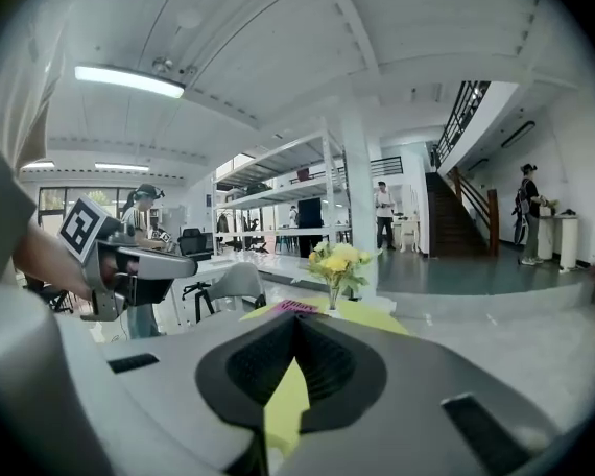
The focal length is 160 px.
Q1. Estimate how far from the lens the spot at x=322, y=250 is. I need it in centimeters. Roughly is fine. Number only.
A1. 47

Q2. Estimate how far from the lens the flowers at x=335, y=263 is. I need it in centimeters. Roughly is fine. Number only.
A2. 41

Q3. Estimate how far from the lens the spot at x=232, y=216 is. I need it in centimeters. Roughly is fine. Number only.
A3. 634

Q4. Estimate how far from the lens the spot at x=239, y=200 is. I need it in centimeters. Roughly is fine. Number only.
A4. 188

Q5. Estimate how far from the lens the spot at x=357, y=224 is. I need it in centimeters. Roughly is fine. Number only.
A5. 155

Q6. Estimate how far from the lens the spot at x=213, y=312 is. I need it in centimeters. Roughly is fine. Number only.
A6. 114

